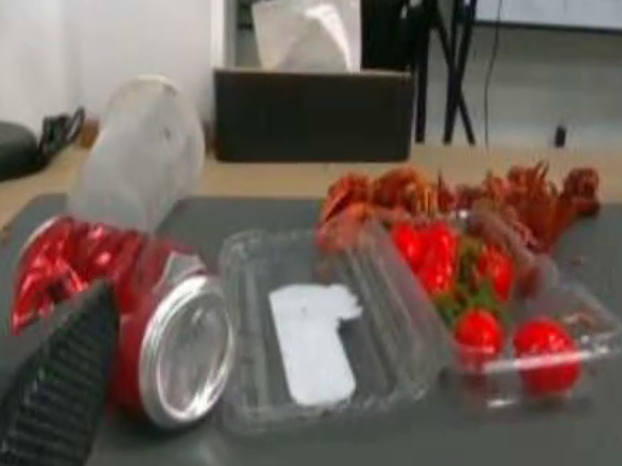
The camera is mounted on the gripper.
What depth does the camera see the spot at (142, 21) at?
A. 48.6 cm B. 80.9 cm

B

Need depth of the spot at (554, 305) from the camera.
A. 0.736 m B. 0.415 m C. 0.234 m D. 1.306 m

B

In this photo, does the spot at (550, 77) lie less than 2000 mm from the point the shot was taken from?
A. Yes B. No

B

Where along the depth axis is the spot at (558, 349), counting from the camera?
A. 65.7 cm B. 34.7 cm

B

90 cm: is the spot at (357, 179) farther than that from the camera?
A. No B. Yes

A

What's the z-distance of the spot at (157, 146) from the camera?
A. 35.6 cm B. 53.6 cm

B

